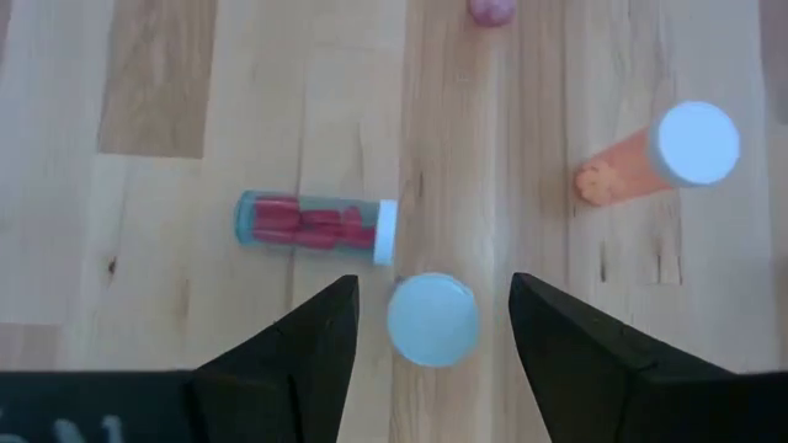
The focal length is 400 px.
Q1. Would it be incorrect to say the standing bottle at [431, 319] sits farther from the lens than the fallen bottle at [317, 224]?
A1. yes

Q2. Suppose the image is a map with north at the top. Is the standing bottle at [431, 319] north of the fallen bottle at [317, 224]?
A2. no

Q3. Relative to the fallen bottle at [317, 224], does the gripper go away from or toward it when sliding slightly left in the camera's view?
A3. toward

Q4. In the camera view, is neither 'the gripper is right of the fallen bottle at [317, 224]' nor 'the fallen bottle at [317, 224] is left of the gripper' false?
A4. yes

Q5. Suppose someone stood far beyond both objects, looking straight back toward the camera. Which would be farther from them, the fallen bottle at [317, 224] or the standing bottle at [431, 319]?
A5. the standing bottle

